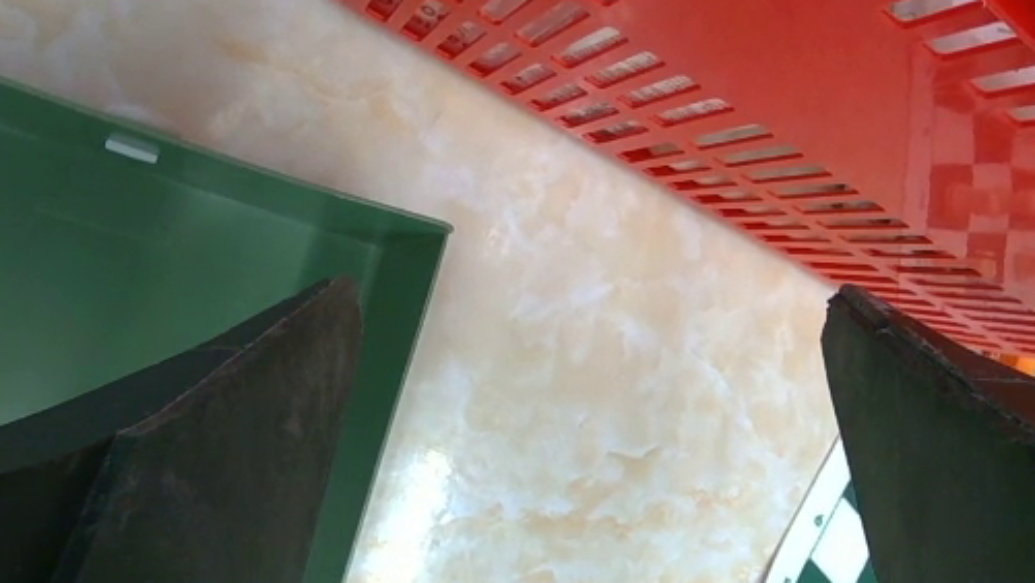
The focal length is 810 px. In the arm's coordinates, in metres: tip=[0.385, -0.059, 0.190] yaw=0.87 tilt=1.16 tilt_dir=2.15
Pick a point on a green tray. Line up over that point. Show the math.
Green tray: pixel (85, 242)
Going straight down, the gripper lands at: (324, 335)
Error right in the picture ≈ -0.079 m
Error up in the picture ≈ 0.027 m
Picture right, in the arm's axes = (cos(yaw), sin(yaw)) = (cos(0.87), sin(0.87)) = (0.645, 0.764)
Picture up, in the arm's axes = (-sin(yaw), cos(yaw)) = (-0.764, 0.645)
Move = error right × picture right + error up × picture up = -0.079 × (0.645, 0.764) + 0.027 × (-0.764, 0.645) = (-0.072, -0.043) m
New position = tip + move = (0.385, -0.059) + (-0.072, -0.043) = (0.313, -0.102) m
Distance to move = √((-0.072)² + (-0.043)²) = 0.084 m
Lined up before moving (within 0.02 m)? 0.084 ≥ 0.02, so no
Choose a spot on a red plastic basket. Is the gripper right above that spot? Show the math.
Red plastic basket: pixel (1027, 189)
Going straight down, the gripper lands at: (324, 335)
Error right in the picture ≈ 0.152 m
Error up in the picture ≈ 0.040 m
Picture right, in the arm's axes = (cos(yaw), sin(yaw)) = (cos(0.87), sin(0.87)) = (0.645, 0.764)
Picture up, in the arm's axes = (-sin(yaw), cos(yaw)) = (-0.764, 0.645)
Move = error right × picture right + error up × picture up = 0.152 × (0.645, 0.764) + 0.040 × (-0.764, 0.645) = (0.067, 0.142) m
New position = tip + move = (0.385, -0.059) + (0.067, 0.142) = (0.452, 0.083) m
Distance to move = √(0.067² + 0.142²) = 0.157 m
Lined up (within 0.02 m)? 0.157 ≥ 0.02, so no
